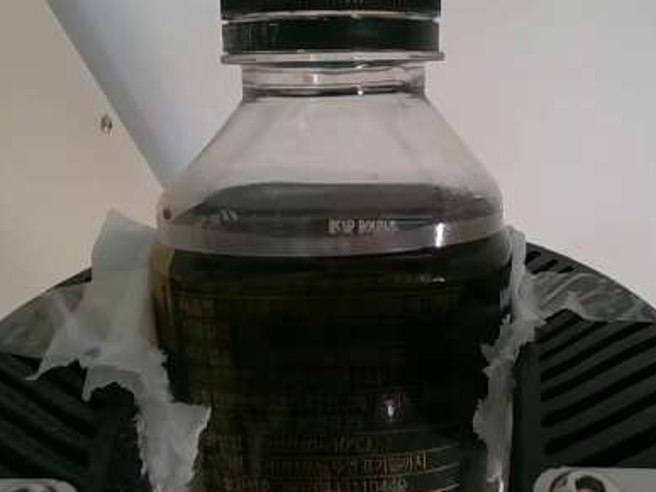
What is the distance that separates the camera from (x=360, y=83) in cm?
10.2

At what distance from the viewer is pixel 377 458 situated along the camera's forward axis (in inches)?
3.76

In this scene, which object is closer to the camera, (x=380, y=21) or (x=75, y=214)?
(x=380, y=21)

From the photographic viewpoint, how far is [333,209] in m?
0.095

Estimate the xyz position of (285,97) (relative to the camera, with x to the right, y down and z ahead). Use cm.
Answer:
(-0.7, -2.3, 10.5)

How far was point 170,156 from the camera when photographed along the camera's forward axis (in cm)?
72.3

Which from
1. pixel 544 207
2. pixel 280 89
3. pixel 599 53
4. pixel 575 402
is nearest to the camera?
pixel 575 402

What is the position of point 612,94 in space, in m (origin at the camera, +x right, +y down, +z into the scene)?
(0.231, -0.123, 0.517)

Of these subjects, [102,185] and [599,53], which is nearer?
[599,53]

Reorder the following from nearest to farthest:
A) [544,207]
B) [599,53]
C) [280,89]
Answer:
1. [280,89]
2. [599,53]
3. [544,207]

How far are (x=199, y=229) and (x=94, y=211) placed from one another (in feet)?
1.852

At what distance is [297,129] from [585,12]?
44.5 centimetres

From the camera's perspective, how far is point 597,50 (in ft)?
1.616

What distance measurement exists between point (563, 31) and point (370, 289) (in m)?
0.463

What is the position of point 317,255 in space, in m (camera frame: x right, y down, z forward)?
(-0.001, 0.001, 0.092)

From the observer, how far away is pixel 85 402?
9.1cm

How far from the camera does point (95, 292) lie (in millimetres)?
107

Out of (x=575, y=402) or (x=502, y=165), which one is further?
(x=502, y=165)

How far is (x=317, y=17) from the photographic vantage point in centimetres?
9.7

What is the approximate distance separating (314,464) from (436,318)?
2.7cm

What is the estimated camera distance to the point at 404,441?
0.313 ft

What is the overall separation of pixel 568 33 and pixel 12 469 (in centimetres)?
49.8

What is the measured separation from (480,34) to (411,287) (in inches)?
17.90
